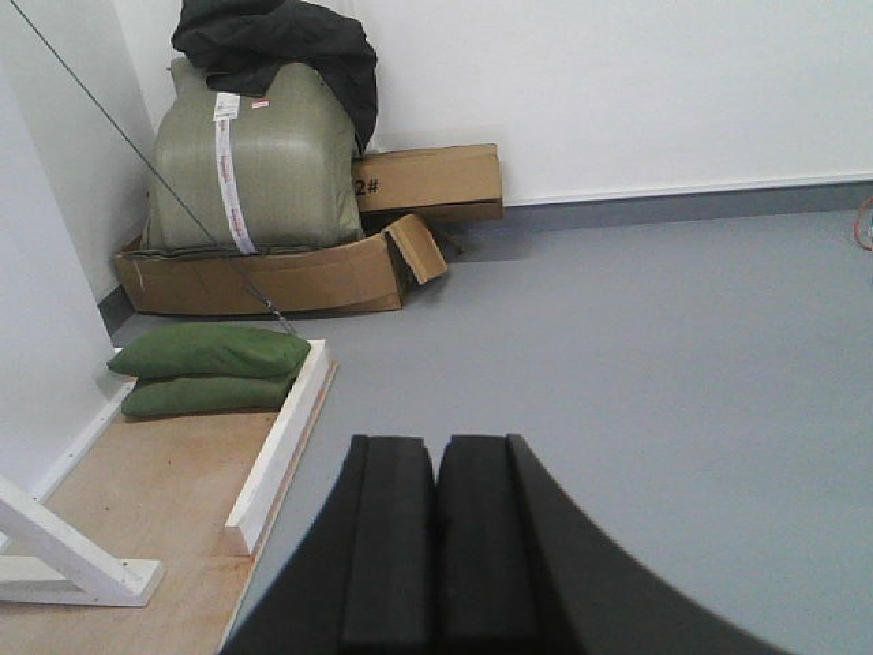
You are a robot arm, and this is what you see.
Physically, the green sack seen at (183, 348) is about 0.45 metres in length.
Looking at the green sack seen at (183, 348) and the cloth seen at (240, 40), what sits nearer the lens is the green sack.
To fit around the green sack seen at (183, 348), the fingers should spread 0.13 metres.
